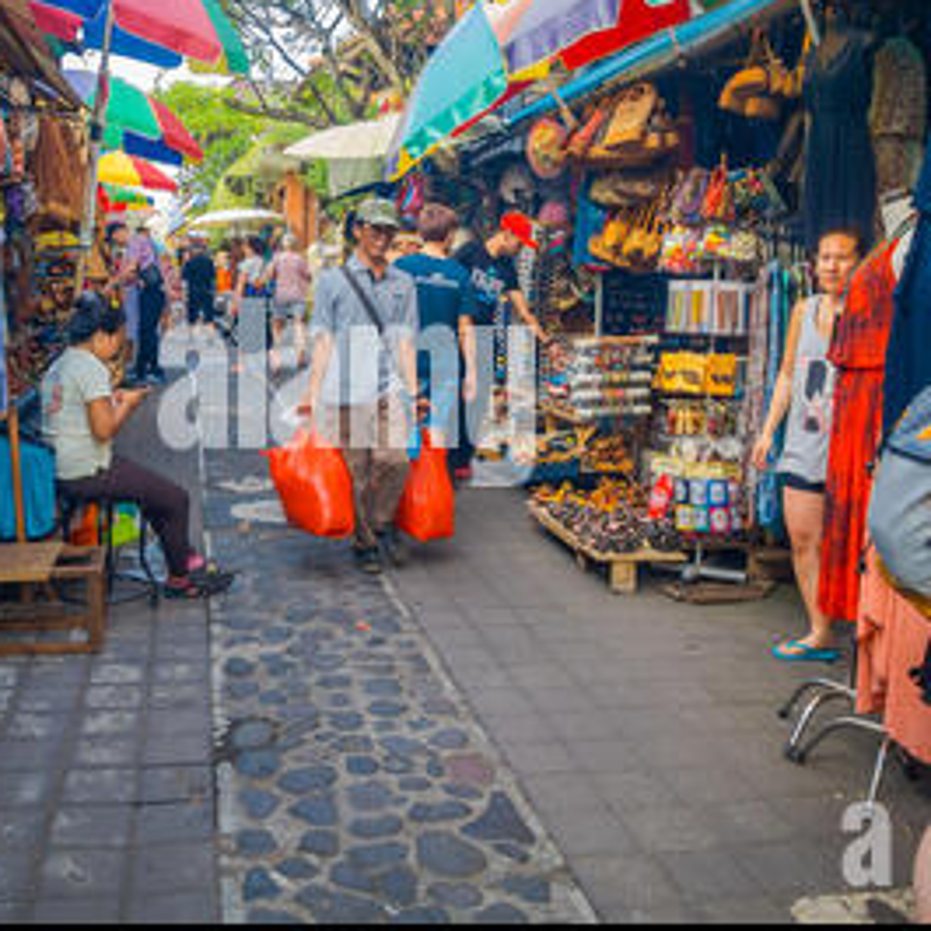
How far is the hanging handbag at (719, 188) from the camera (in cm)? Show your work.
Endpoints: (724, 161), (724, 222)
True size ≈ 38.7 cm
Apparent size = 222 − 161 = 61 px
Focal length ≈ 1000 px
Depth = focal length × true size ÷ apparent size = 1000 × 38.7 ÷ 61 = 634.4 cm
